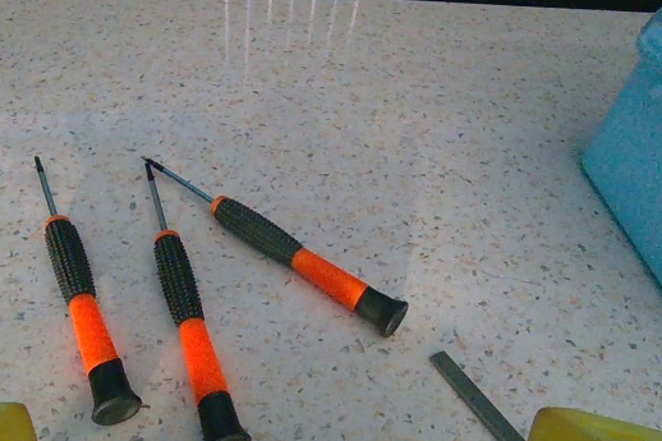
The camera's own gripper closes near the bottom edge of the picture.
Query: The thin metal strip at pixel column 478, row 404 closer than 60 millimeters to the fingertips?
Result: Nope
